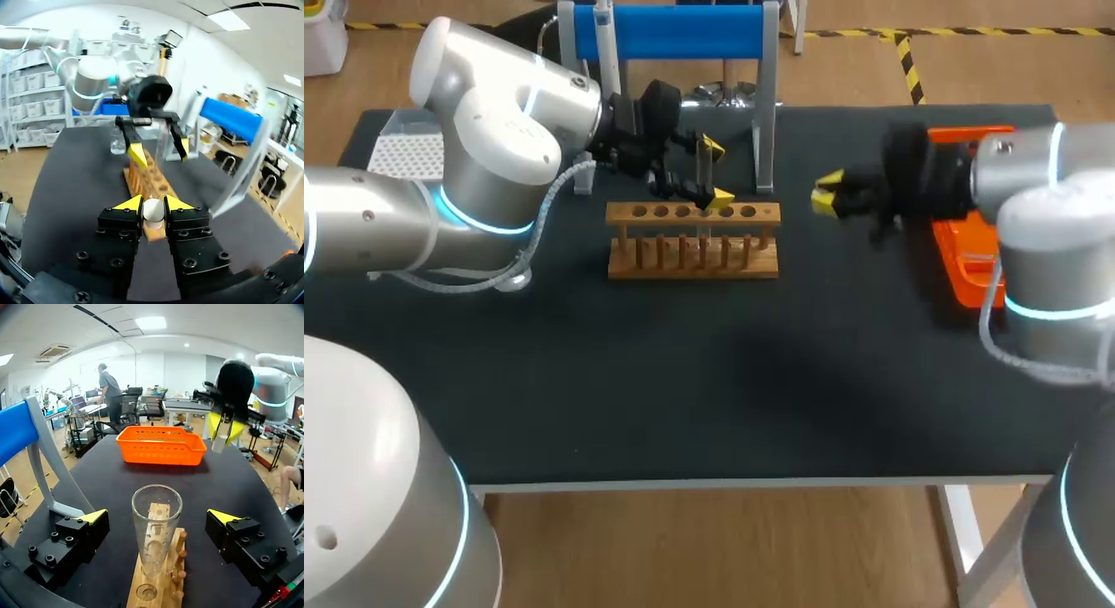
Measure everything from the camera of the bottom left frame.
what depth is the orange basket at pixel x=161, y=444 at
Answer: 40.2 cm
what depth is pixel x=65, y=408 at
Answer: 247.6 cm
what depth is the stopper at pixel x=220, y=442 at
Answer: 16.6 cm
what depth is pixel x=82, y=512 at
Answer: 25.8 cm
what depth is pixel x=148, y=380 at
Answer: 445.5 cm
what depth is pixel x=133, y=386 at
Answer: 459.5 cm
